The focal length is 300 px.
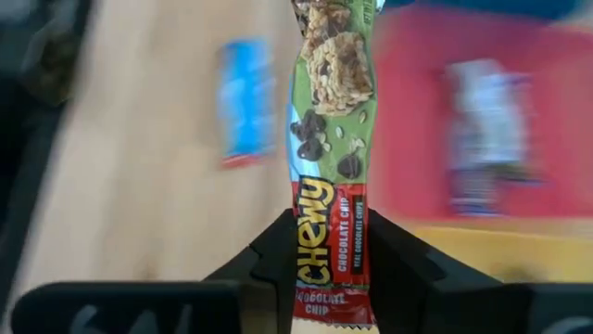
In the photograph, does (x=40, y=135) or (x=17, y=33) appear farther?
(x=40, y=135)

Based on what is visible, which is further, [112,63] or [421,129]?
[421,129]

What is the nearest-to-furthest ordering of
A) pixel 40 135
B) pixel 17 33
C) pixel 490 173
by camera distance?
pixel 17 33 < pixel 40 135 < pixel 490 173

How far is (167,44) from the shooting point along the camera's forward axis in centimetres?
27.2

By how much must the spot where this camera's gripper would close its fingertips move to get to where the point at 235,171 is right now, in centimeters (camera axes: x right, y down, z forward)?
(-6.5, -1.6, 15.2)

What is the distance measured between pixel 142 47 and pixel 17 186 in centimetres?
14.9

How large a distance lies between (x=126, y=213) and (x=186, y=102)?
0.347ft

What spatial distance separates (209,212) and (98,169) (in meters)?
0.095

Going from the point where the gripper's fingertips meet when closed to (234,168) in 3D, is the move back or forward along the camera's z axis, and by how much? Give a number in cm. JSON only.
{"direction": "forward", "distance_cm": 15.2}

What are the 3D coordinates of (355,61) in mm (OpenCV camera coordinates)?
(16, -30, 84)

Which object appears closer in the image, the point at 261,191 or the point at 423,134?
the point at 261,191

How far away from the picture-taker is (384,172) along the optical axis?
0.938ft

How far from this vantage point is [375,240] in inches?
3.27

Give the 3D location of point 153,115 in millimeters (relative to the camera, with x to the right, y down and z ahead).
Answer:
(-125, -46, 257)

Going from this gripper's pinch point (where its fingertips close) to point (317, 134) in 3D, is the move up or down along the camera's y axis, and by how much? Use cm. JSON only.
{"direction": "up", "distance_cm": 2.8}

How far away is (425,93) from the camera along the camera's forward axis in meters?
0.316

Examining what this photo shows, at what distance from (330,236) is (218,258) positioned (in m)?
0.183

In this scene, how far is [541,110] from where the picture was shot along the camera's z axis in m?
0.342

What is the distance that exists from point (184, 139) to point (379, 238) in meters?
0.219

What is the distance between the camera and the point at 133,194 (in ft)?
0.791

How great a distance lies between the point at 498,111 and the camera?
0.285 meters

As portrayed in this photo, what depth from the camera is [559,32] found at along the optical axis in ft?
0.926

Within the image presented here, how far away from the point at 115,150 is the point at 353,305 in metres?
0.237

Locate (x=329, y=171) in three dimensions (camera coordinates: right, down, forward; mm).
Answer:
(9, 1, 86)

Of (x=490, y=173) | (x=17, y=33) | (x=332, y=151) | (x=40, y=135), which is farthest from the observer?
(x=490, y=173)

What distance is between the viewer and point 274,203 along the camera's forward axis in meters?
0.262

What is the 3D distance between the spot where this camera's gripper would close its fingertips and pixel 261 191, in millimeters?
159
